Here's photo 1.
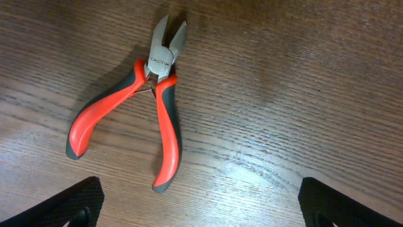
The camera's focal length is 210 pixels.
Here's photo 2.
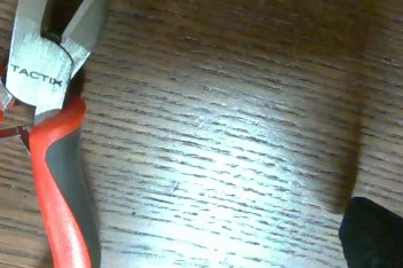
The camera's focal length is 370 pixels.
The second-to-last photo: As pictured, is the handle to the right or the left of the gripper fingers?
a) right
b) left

b

